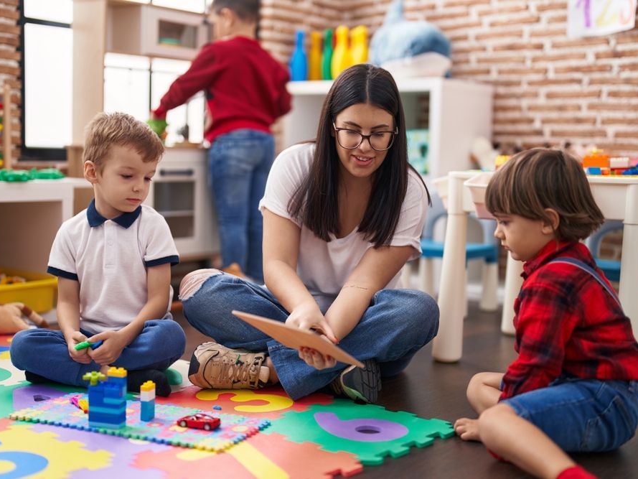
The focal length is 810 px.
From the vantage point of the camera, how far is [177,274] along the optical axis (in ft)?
13.2

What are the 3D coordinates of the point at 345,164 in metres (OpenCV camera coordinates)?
(0.07, -0.19, 2.02)

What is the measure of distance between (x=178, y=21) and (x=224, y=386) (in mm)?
2312

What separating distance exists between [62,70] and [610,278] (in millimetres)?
2499

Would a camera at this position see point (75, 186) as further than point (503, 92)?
No

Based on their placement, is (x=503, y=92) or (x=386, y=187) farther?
(x=503, y=92)

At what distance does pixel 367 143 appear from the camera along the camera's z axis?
6.41 feet

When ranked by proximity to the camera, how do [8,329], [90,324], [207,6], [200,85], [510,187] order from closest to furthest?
[510,187] → [90,324] → [8,329] → [200,85] → [207,6]

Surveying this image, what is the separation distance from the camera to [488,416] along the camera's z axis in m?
1.56

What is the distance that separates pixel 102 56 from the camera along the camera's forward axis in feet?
11.1

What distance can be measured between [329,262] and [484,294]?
1465 millimetres

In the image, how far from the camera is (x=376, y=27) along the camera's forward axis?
180 inches

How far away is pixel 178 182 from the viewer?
374 centimetres

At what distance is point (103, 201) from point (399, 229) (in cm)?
78

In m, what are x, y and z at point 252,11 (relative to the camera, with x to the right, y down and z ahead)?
(-0.31, -1.04, 3.68)

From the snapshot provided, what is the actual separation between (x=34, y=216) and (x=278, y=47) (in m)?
1.80

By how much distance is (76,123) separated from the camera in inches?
136

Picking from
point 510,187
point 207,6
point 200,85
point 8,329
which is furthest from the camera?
point 207,6

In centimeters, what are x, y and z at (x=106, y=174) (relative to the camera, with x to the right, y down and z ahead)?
(-54, -17, 206)

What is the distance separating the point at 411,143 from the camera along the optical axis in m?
4.02

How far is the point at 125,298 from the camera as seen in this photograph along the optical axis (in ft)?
6.87

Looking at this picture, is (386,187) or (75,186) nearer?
(386,187)

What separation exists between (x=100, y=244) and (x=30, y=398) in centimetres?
42
